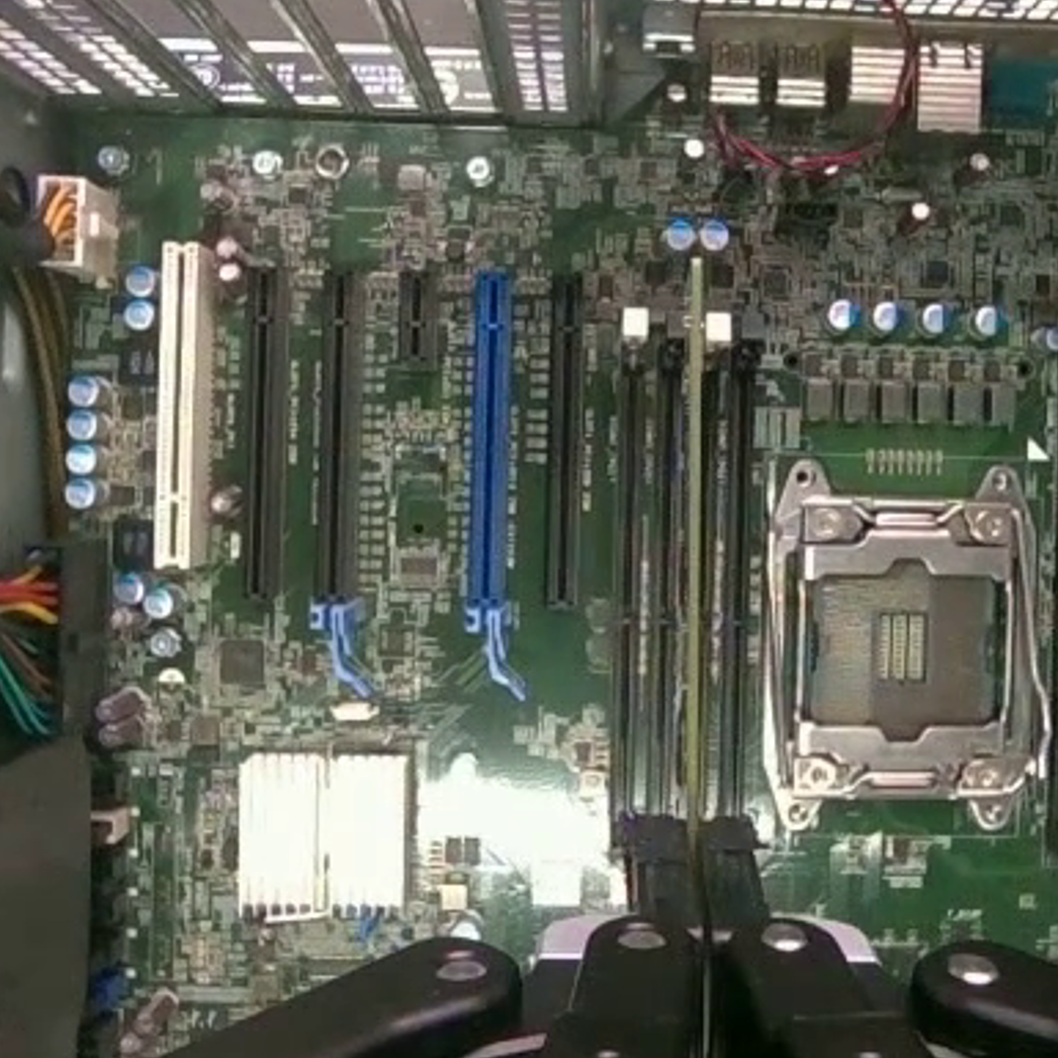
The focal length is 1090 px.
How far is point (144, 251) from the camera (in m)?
0.29
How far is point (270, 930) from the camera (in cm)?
29.6
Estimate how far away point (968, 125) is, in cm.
27.6
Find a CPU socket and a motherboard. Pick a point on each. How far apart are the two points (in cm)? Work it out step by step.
CPU socket: pixel (905, 691), depth ≈ 30.2 cm
Motherboard: pixel (520, 465), depth ≈ 29.9 cm
Difference in the image plane ≈ 12.4 cm
Depth difference = 30.2 - 29.9 = 0.3 cm
Straight-line distance = sqrt(difference in the image plane^2 + depth difference^2) = sqrt(12.4^2 + 0.3^2) = 12.4 cm
